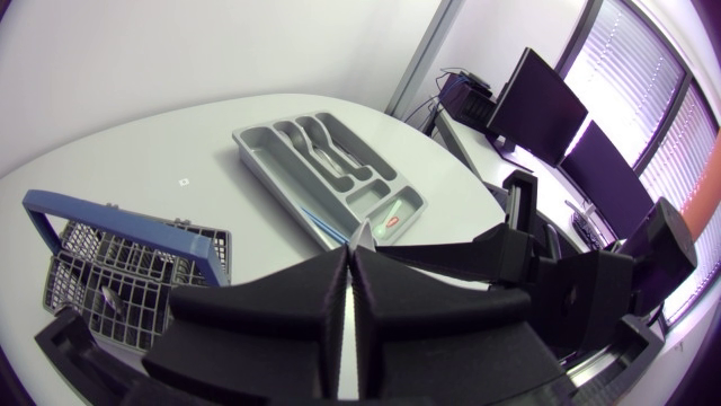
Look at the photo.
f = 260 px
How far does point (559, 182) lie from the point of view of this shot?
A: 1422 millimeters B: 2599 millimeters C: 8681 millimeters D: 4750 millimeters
A: 1422 millimeters
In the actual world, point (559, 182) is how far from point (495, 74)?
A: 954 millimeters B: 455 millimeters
A: 954 millimeters
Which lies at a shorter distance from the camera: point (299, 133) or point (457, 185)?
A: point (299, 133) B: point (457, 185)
A: point (299, 133)
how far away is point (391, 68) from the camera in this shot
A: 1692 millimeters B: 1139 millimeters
B: 1139 millimeters
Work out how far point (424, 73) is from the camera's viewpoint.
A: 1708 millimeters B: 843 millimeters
B: 843 millimeters
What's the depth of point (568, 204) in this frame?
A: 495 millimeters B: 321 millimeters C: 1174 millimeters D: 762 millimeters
C: 1174 millimeters
